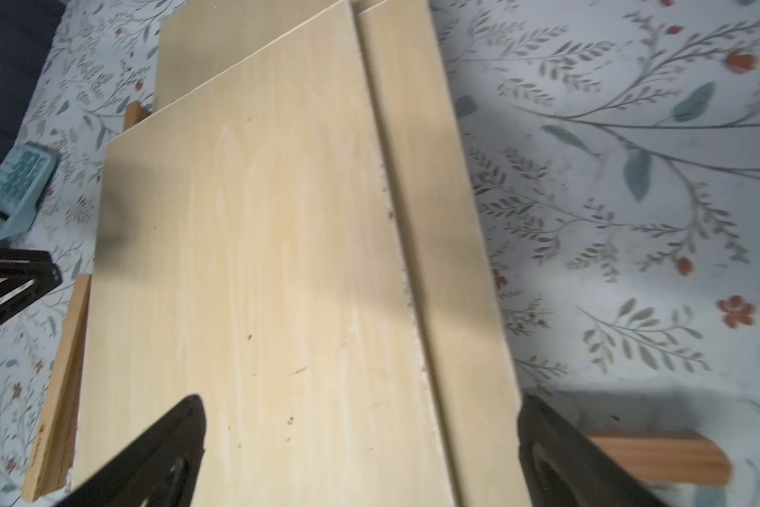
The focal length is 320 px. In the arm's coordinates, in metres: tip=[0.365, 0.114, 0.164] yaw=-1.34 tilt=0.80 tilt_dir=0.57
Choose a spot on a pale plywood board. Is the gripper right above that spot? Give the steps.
Pale plywood board: pixel (415, 115)
Going straight down, the gripper lands at: (419, 378)
Error right in the picture ≈ 0.005 m
Error up in the picture ≈ 0.155 m
Picture right, in the arm's axes = (cos(yaw), sin(yaw)) = (cos(-1.34), sin(-1.34)) = (0.229, -0.973)
Picture up, in the arm's axes = (-sin(yaw), cos(yaw)) = (0.973, 0.229)
Move = error right * picture right + error up * picture up = 0.005 * (0.229, -0.973) + 0.155 * (0.973, 0.229) = (0.152, 0.031) m
Target = tip + move = (0.365, 0.114) + (0.152, 0.031) = (0.517, 0.145) m
Distance to move = sqrt(0.152^2 + 0.031^2) = 0.155 m
Lined up (within 0.02 m)? 0.155 >= 0.02, so no
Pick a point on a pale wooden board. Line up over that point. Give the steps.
Pale wooden board: pixel (252, 307)
Going straight down, the gripper lands at: (419, 378)
Error right in the picture ≈ -0.121 m
Error up in the picture ≈ 0.040 m
Picture right, in the arm's axes = (cos(yaw), sin(yaw)) = (cos(-1.34), sin(-1.34)) = (0.229, -0.973)
Picture up, in the arm's axes = (-sin(yaw), cos(yaw)) = (0.973, 0.229)
Move = error right * picture right + error up * picture up = -0.121 * (0.229, -0.973) + 0.040 * (0.973, 0.229) = (0.011, 0.127) m
Target = tip + move = (0.365, 0.114) + (0.011, 0.127) = (0.376, 0.241) m
Distance to move = sqrt(0.011^2 + 0.127^2) = 0.127 m
Lined up before moving (within 0.02 m)? 0.127 >= 0.02, so no
